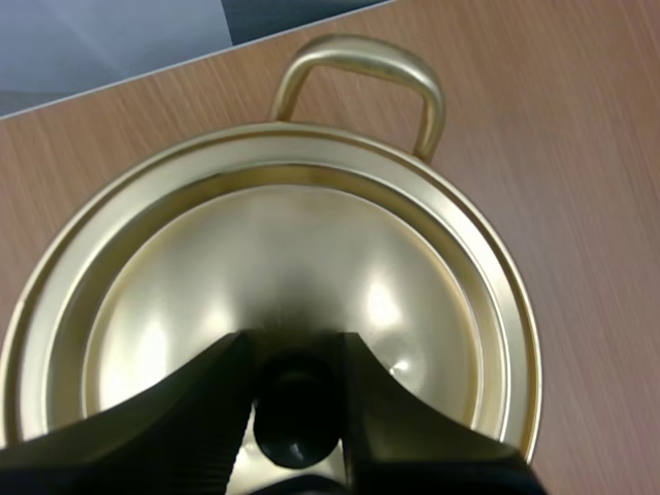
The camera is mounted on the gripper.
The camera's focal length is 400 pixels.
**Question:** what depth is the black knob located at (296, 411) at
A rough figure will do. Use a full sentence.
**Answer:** The depth of the black knob located at (296, 411) is 12 cm.

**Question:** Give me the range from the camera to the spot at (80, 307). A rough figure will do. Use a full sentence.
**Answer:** The scene depth at the spot at (80, 307) is 13 cm.

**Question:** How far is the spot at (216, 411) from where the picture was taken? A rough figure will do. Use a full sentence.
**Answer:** Measured from the camera, the spot at (216, 411) is 10 cm away.

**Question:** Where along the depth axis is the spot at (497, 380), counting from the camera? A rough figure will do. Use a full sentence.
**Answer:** The image puts the spot at (497, 380) at a depth of 13 cm.

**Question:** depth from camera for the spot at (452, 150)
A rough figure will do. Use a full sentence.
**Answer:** In camera coordinates, the spot at (452, 150) has a depth of 19 cm.

